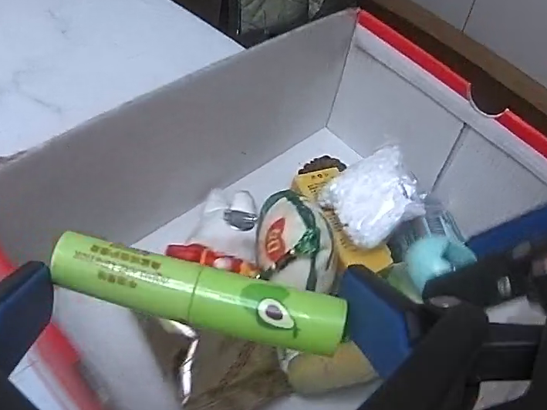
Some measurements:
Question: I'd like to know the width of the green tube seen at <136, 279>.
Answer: 16 mm

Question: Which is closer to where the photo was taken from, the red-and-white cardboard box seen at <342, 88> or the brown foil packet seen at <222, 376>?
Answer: the brown foil packet

